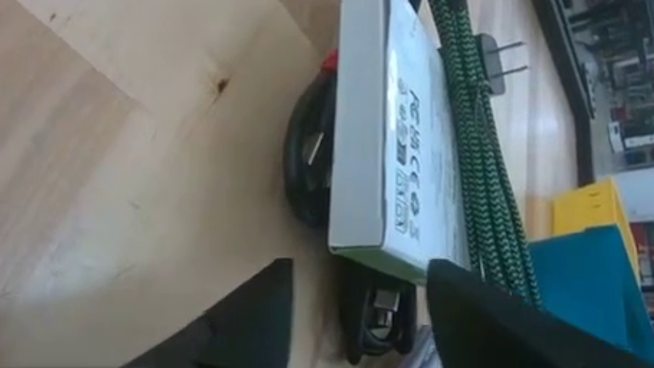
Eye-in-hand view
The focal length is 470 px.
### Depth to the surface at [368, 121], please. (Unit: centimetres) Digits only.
12.3

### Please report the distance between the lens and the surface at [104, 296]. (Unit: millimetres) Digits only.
103

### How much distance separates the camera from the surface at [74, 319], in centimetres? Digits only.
9.7

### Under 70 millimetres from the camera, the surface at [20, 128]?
no

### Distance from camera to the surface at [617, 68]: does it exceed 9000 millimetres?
no

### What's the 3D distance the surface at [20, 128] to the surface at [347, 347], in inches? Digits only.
4.9

